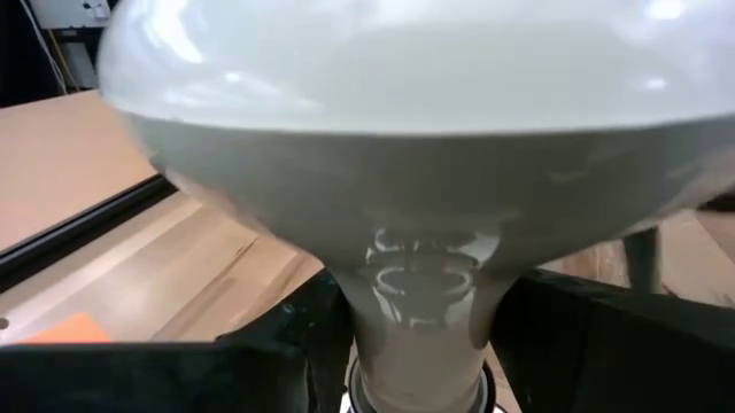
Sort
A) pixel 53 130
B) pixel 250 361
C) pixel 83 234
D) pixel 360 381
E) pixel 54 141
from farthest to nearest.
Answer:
1. pixel 53 130
2. pixel 54 141
3. pixel 83 234
4. pixel 360 381
5. pixel 250 361

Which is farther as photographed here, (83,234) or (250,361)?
(83,234)

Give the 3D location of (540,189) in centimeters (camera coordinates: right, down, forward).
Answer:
(2.1, -0.3, 4.6)

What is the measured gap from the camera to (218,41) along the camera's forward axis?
0.046m

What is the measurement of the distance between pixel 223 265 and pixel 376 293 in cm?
24.2

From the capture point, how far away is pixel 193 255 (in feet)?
0.970

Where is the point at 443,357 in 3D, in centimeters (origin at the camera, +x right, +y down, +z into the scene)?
(1.6, 3.1, 8.0)

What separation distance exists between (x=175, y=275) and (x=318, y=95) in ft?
0.901

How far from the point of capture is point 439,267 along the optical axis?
0.060 meters

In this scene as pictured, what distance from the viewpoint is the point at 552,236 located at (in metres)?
0.053

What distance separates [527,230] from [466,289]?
0.018m

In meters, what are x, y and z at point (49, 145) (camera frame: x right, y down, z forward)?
(-0.498, -0.103, 0.571)

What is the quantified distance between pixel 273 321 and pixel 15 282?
1.033ft

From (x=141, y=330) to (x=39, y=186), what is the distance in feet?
1.102

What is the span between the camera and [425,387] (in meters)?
0.087

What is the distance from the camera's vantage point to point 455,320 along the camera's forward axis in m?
0.072

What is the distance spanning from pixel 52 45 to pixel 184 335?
3838 mm

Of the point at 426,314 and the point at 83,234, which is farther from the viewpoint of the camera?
the point at 83,234

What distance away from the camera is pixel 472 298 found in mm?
68

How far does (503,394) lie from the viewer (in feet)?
0.593

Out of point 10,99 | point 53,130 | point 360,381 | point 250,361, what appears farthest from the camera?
point 10,99

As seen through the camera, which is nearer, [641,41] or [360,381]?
[641,41]

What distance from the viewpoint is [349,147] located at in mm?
43
